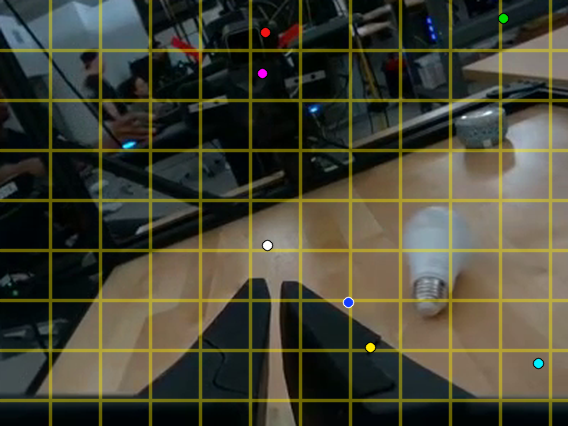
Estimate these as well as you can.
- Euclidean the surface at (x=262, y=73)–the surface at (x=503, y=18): 214.5 cm
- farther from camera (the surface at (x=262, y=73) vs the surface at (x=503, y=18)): The surface at (x=503, y=18)
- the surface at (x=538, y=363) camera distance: 30.1 cm
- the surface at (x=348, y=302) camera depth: 43.2 cm
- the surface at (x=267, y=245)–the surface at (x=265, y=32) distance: 27.0 cm
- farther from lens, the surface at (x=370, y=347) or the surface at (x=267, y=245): The surface at (x=267, y=245)
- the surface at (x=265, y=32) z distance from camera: 58.3 cm
